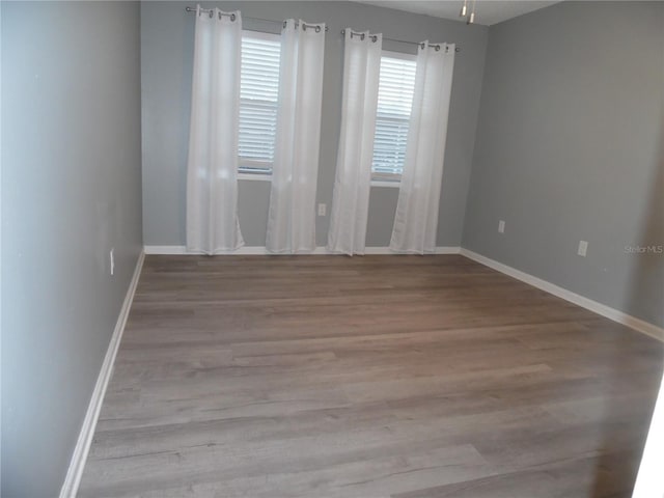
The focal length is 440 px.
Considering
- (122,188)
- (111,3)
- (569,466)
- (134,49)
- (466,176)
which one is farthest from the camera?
(466,176)

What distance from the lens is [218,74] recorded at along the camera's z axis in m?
3.73

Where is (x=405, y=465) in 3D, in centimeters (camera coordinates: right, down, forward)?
(25, 74, 153)

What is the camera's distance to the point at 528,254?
13.2 ft

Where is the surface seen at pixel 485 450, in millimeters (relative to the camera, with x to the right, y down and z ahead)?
(564, 743, 1636)

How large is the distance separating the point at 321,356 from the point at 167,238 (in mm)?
2406

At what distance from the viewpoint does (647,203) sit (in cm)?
300

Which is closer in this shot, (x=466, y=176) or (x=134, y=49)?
(x=134, y=49)

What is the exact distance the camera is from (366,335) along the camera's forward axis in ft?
8.55

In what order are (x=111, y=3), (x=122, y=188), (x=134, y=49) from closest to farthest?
(x=111, y=3)
(x=122, y=188)
(x=134, y=49)

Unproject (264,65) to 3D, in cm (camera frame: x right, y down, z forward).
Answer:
(-60, -162, 393)

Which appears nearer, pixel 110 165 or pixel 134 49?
pixel 110 165

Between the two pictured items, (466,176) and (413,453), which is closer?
(413,453)

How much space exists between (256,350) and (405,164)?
2.77 m

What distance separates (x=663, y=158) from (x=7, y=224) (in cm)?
349

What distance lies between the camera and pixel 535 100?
3.94 meters

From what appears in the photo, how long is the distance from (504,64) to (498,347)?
3.03m

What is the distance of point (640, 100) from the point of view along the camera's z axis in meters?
3.06

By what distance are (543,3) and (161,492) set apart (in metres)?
4.36

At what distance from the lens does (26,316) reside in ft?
3.02

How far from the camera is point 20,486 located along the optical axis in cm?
90

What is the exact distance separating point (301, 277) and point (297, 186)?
37.3 inches

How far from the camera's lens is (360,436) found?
167 cm
